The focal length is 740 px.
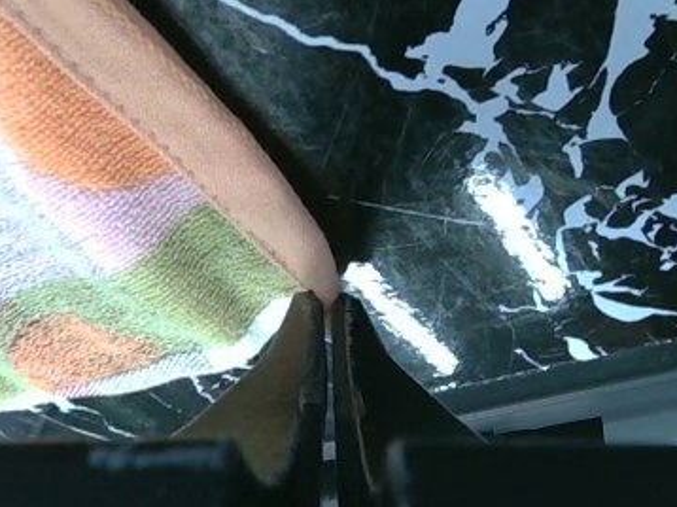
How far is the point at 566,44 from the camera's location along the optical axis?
10.7 cm

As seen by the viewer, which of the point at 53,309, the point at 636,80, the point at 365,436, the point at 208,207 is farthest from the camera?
the point at 53,309

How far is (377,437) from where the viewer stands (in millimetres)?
81

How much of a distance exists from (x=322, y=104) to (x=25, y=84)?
0.05 m

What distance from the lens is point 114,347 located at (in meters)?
0.17

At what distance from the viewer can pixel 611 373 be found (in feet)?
0.61

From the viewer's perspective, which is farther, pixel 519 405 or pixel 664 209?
pixel 519 405

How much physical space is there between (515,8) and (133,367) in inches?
4.85

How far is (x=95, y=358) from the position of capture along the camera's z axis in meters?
0.18

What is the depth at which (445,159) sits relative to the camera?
12.7cm

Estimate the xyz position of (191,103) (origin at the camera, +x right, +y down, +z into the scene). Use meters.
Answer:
(-0.024, -0.024, 0.119)

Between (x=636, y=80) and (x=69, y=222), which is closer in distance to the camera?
(x=636, y=80)

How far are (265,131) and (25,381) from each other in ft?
0.35

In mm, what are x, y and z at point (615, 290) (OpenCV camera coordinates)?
(55, 7, 147)

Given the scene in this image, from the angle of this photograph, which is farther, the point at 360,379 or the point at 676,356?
the point at 676,356

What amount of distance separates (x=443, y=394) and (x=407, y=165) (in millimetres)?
79

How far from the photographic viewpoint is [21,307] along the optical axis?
165 mm

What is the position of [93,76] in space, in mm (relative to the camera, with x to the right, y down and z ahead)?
(-38, -28, 115)

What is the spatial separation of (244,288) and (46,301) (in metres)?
0.05

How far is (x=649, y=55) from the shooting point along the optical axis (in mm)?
107

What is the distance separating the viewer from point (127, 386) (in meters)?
0.19

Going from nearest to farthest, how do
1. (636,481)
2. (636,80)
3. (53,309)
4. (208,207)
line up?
(636,481) < (636,80) < (208,207) < (53,309)
